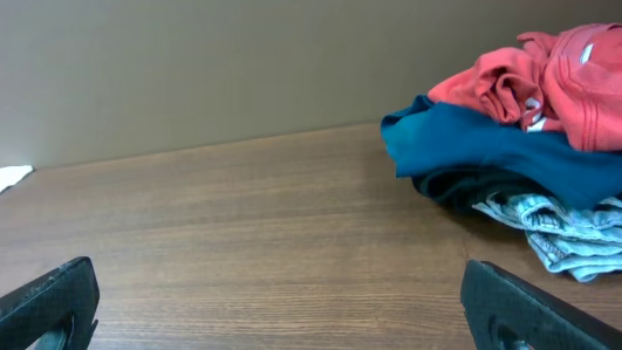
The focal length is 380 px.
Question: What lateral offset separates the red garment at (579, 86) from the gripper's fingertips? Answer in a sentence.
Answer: Measured left/right from the fingertips, the red garment at (579, 86) sits 9.2 inches right.

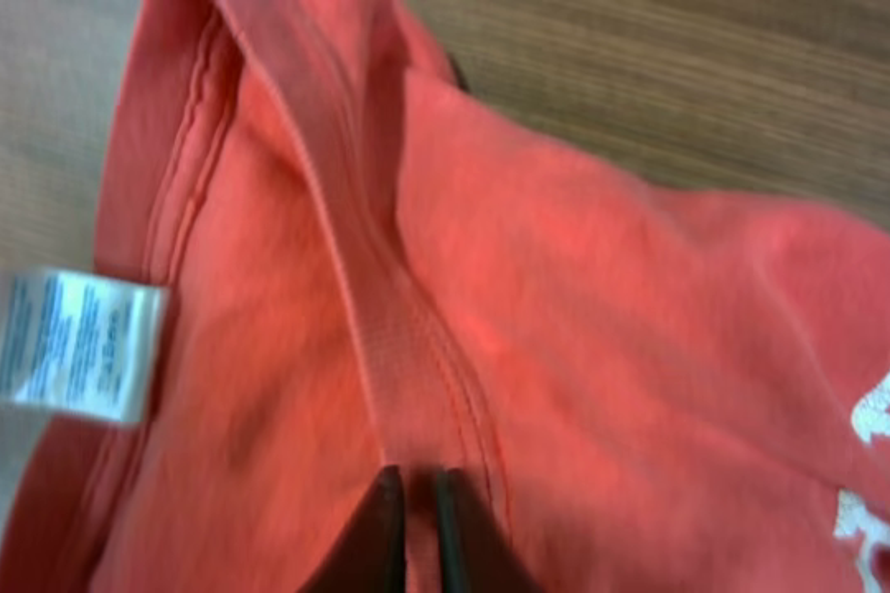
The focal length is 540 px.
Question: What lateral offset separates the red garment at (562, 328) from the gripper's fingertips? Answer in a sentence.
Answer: Measured left/right from the fingertips, the red garment at (562, 328) sits 1.4 inches right.

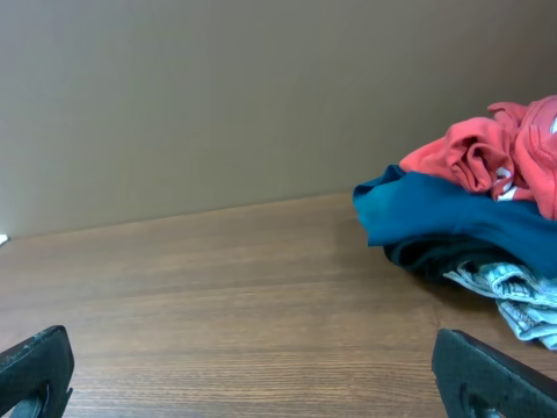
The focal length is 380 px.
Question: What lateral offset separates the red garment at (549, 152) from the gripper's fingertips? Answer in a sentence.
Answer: Measured left/right from the fingertips, the red garment at (549, 152) sits 9.2 inches right.

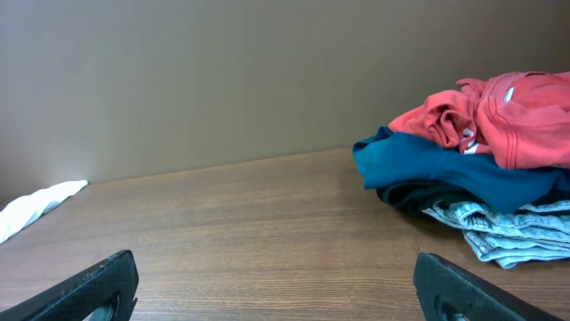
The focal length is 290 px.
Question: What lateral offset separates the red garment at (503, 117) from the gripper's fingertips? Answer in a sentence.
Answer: Measured left/right from the fingertips, the red garment at (503, 117) sits 9.2 inches right.

